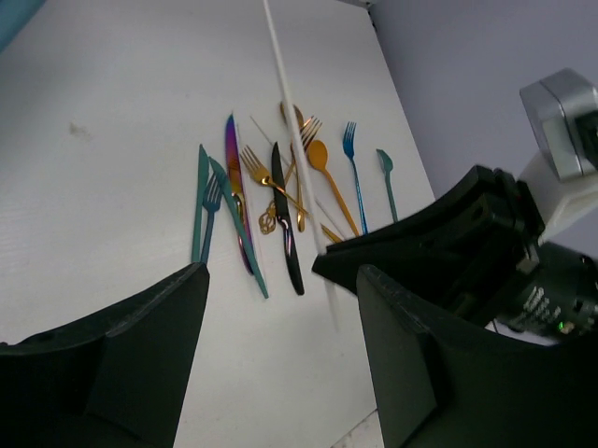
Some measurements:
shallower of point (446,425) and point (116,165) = point (446,425)
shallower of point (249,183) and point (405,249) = point (405,249)
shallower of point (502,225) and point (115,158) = point (502,225)
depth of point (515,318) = 20.0 centimetres
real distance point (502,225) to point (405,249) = 5.5 centimetres
